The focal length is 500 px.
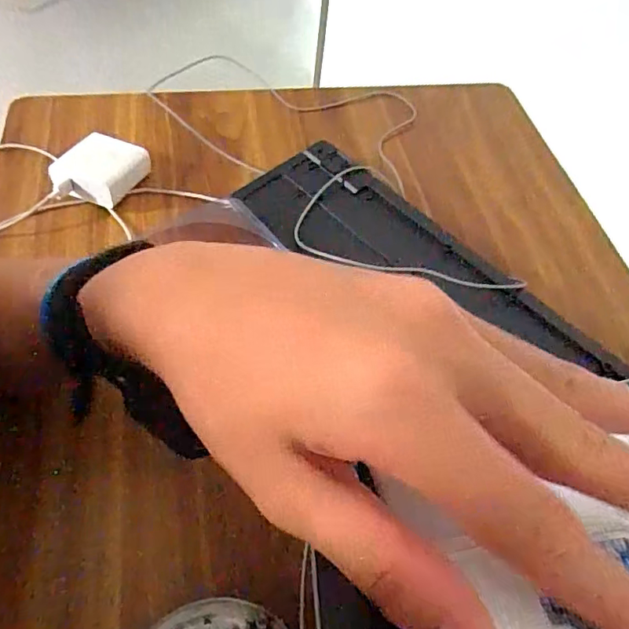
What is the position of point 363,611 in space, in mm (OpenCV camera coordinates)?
(29, 176, 303)

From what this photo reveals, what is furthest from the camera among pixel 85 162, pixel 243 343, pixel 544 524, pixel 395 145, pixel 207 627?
pixel 395 145

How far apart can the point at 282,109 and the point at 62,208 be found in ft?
0.911

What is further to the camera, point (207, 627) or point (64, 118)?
point (64, 118)

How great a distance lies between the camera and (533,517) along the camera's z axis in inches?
4.56

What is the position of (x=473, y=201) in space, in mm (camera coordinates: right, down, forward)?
(172, -122, 544)

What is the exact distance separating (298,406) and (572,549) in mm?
70

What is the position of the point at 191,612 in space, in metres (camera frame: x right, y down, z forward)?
(-0.071, 0.172, 0.295)

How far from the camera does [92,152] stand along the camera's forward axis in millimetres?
470

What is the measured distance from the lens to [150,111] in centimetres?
54.4

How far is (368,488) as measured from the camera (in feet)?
0.404

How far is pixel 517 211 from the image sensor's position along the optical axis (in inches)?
20.82

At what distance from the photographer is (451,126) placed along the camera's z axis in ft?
1.975

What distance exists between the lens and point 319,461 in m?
0.127

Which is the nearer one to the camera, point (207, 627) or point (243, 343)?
point (243, 343)

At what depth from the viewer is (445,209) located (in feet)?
1.817

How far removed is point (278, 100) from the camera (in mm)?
587

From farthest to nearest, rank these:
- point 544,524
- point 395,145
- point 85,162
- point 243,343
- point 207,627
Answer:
point 395,145 → point 85,162 → point 207,627 → point 243,343 → point 544,524

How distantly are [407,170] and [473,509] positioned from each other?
48.3 centimetres

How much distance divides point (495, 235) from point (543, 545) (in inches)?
18.55

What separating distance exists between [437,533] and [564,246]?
47.4cm

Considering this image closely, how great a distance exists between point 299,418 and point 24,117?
0.609m

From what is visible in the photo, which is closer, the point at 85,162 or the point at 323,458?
the point at 323,458
